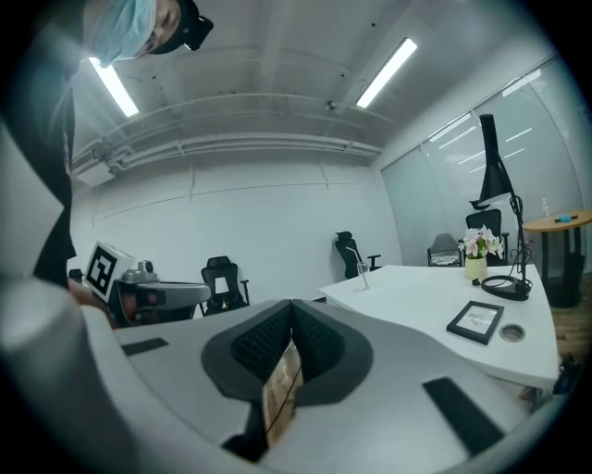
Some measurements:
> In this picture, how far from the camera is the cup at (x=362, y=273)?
0.64 m
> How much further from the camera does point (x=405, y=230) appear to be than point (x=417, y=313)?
2.12 m
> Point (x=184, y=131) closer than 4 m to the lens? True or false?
True
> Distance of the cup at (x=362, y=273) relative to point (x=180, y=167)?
3.11 m
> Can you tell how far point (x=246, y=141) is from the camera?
1.87 m
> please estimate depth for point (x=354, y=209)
2.70 m
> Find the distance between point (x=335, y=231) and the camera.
2.51 m
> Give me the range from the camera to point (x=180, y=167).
1.97 m
